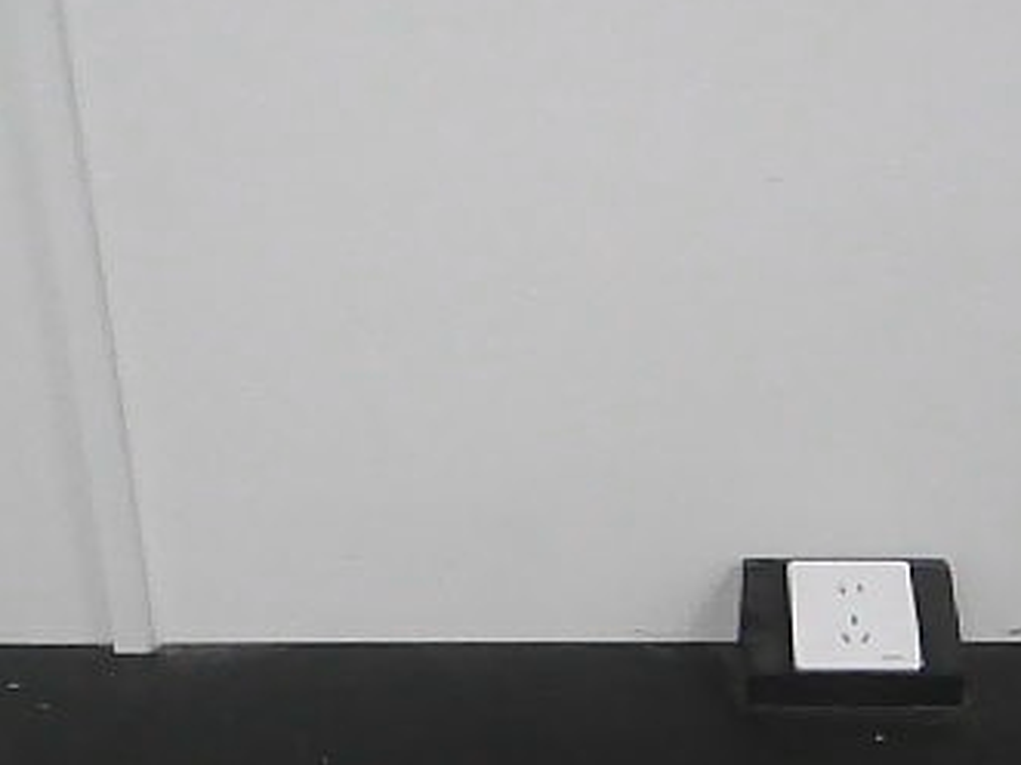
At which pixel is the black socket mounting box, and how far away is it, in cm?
(812, 630), 102.5 cm
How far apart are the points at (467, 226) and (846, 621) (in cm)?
36.3
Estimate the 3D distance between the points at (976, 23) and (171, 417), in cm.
58.2
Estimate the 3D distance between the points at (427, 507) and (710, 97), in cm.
33.5
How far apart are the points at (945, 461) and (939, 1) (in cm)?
29.7
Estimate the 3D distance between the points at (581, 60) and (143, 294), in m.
0.32
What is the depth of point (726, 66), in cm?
93.8
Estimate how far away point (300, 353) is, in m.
1.01
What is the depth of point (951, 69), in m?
0.94
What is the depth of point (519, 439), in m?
1.04
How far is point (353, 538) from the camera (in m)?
1.07
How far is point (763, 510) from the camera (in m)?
1.07
